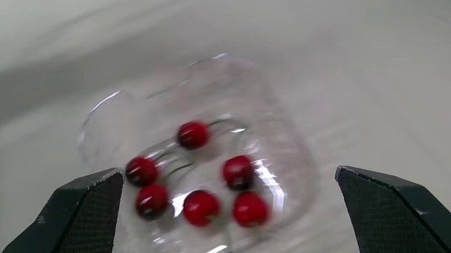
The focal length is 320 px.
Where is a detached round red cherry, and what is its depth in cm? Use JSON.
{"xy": [193, 134], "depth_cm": 29.4}
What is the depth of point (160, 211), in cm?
26.7
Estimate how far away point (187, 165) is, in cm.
30.6
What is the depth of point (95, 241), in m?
0.077
